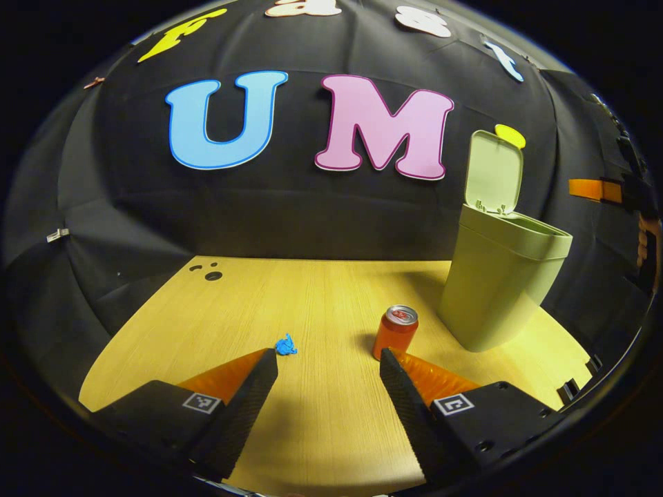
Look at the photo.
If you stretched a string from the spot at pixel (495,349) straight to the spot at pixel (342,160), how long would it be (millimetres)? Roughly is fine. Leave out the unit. 628
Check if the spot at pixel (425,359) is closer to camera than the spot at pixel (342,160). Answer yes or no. yes
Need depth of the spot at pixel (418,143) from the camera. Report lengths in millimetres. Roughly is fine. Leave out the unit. 496
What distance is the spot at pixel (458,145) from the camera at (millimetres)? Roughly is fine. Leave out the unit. 490
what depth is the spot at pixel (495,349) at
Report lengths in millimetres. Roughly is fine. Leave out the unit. 336
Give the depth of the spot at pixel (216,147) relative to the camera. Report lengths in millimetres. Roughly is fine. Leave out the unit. 458
